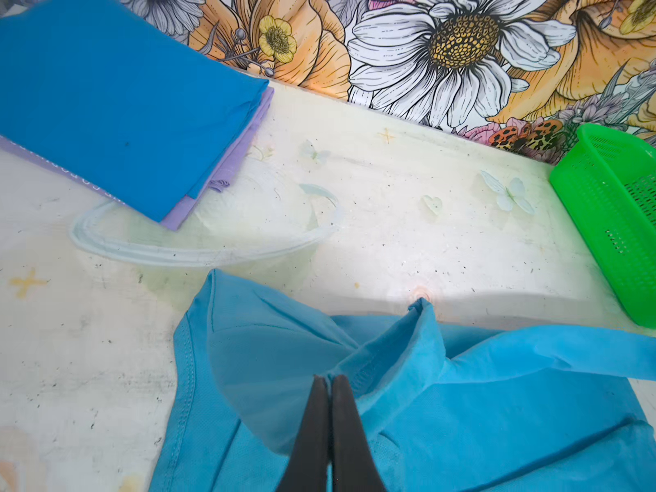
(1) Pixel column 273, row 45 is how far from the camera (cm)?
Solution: around 42.6 cm
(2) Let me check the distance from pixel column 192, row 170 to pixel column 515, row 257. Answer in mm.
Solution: around 464 mm
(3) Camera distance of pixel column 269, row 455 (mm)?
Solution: around 230 mm
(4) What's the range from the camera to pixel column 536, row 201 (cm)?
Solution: around 51.4 cm
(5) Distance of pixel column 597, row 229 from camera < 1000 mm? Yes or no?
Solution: yes
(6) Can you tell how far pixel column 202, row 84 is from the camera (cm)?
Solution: around 31.9 cm
